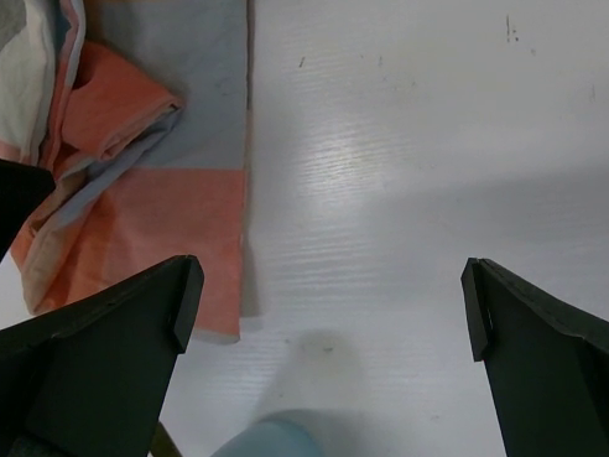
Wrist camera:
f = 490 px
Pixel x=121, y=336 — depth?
Approximately 11.1 centimeters.

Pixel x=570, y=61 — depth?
Approximately 23.6 centimeters.

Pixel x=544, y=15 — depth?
Approximately 23.6 centimeters.

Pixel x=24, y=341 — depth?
Approximately 8.8 centimeters.

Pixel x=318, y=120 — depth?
Approximately 28.3 centimeters.

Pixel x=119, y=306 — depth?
Approximately 10.9 centimeters.

